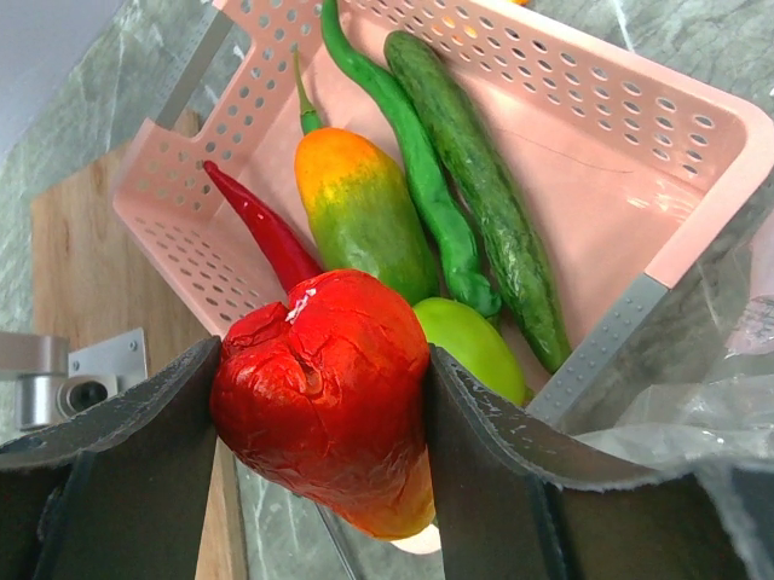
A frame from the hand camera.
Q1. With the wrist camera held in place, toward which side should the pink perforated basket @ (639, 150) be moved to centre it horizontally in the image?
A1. Left.

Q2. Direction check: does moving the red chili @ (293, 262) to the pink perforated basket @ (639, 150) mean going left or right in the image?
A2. Right.

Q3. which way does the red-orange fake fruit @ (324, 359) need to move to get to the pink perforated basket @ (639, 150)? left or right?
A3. Right.

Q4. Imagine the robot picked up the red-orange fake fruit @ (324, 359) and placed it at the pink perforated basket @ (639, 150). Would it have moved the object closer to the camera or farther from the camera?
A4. Farther.

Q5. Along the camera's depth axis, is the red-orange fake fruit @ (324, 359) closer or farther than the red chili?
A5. Closer.

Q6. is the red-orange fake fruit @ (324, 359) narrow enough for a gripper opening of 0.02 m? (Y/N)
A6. N.

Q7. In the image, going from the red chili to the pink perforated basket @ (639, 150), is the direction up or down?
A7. Up.

